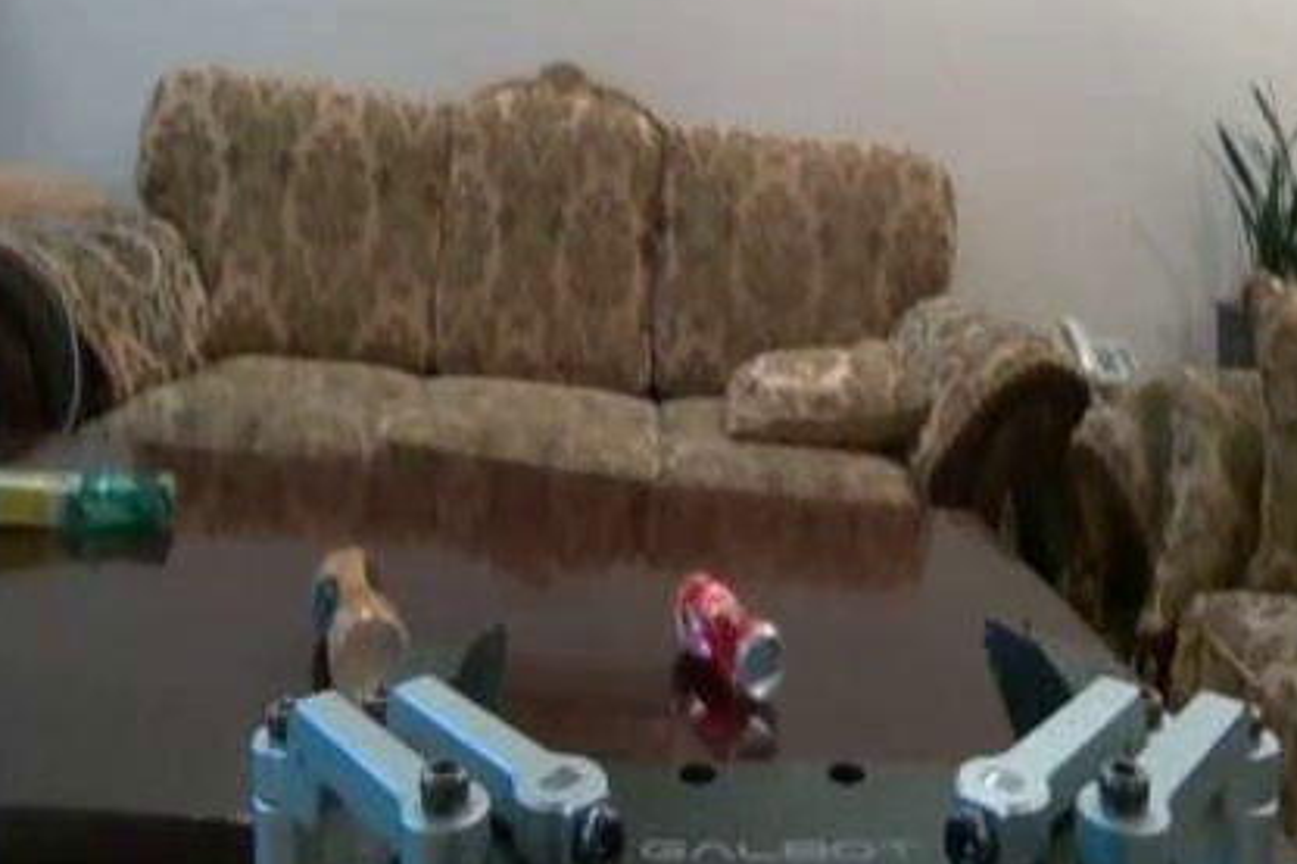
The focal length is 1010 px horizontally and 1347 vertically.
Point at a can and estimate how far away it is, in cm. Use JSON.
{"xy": [724, 634], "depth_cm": 97.5}
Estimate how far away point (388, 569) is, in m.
1.18
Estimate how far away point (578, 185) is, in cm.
256.7
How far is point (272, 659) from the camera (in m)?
0.95
